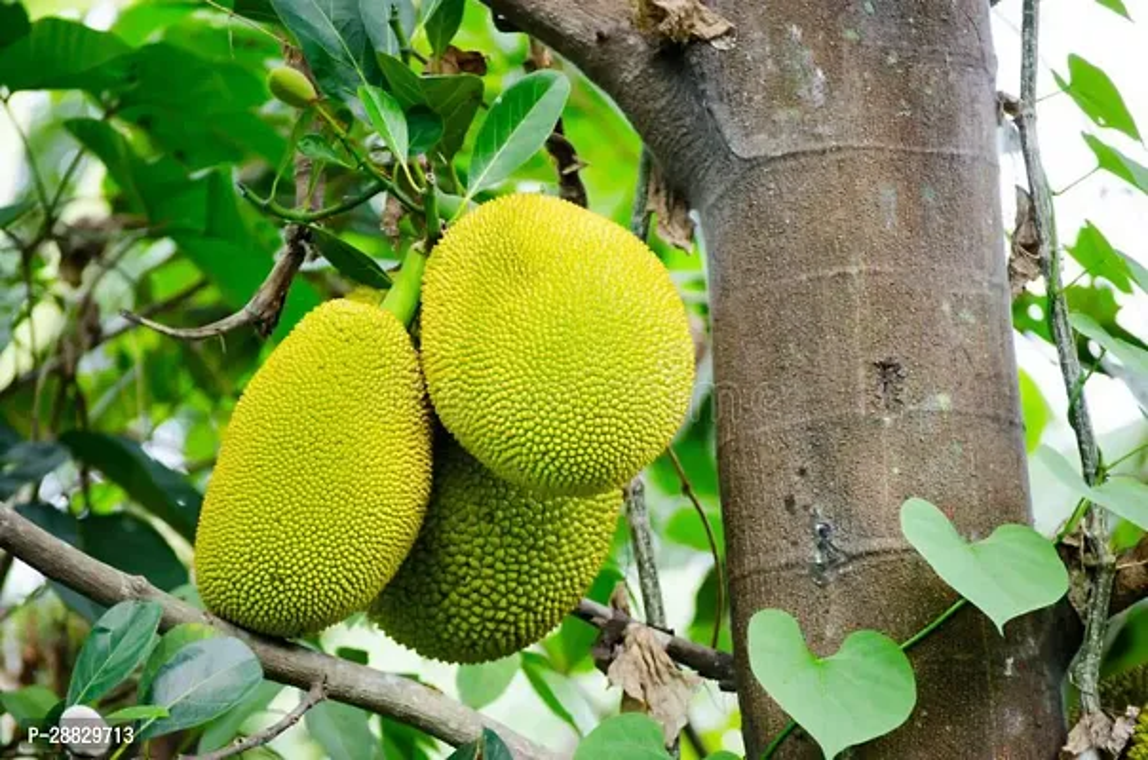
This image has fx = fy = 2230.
Please, the length of the jackfruit at <316, 474>, in cm? A rough figure will do. Answer: 32 cm.
how long the sunlit leaf at <987, 563> in real life
Give it in cm. A rough figure will do. Answer: 15 cm.
From the camera's point of view, which is nearer: the sunlit leaf at <987, 563> or the thin twig at <711, 546>? Answer: The sunlit leaf.
Not the pixel distance, the real one: how far is the leaf stem at <310, 215> from the thin twig at <711, 546>, in cm? A rough figure will do. Answer: 61 cm.
What's the jackfruit at <316, 474>'s width, in cm? A rough figure will do. Answer: 20 cm.
